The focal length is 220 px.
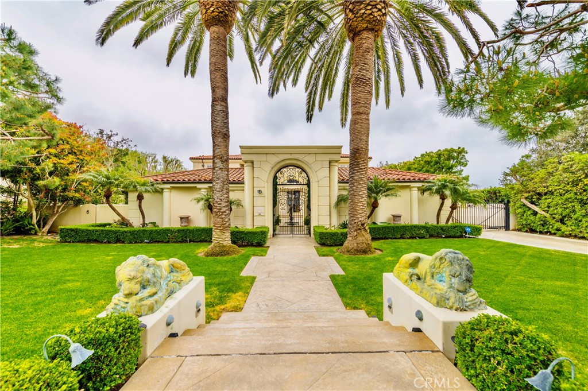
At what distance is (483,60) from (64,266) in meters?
12.2

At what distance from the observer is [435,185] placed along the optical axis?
13648 millimetres

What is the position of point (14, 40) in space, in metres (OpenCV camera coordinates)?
(-10.16, -5.64, 8.15)

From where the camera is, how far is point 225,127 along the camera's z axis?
8.97 metres

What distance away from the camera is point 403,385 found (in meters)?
1.88

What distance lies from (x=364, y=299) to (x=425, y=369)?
10.0 feet

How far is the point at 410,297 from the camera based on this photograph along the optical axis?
9.72ft

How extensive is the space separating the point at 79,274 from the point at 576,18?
11.9 m

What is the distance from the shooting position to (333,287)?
5.69 metres

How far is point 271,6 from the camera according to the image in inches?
327

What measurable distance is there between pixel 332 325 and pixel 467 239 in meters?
12.6

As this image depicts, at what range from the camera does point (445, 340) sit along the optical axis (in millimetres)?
2293

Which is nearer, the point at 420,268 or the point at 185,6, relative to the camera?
the point at 420,268

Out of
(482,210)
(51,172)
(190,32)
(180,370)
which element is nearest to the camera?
(180,370)

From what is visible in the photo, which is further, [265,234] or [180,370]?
[265,234]

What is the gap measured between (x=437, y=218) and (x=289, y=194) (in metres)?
9.78

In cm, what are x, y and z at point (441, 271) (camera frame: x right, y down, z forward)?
(181, 93, 274)

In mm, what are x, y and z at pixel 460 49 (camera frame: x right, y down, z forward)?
(6409, -5626, 8609)

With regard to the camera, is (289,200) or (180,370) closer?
(180,370)

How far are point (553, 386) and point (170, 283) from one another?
3787mm

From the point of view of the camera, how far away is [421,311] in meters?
2.71

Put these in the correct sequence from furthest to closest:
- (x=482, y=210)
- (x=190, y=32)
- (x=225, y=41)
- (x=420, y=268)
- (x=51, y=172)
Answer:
(x=482, y=210) > (x=51, y=172) > (x=190, y=32) > (x=225, y=41) > (x=420, y=268)

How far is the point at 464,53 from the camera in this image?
8.46m
